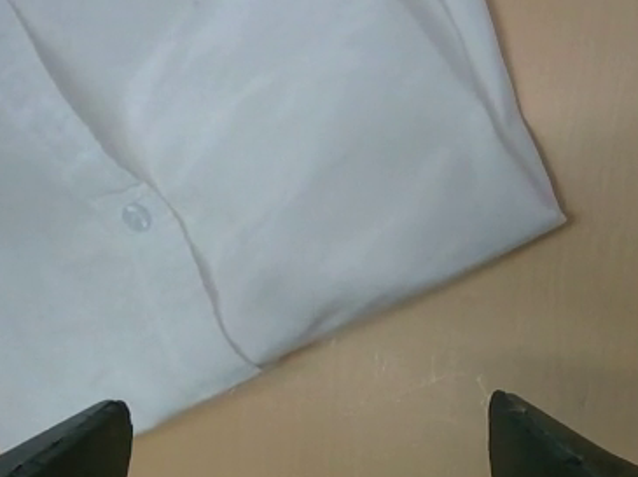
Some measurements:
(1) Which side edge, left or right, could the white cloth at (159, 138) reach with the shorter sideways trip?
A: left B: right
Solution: A
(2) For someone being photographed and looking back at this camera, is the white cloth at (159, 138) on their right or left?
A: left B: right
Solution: B
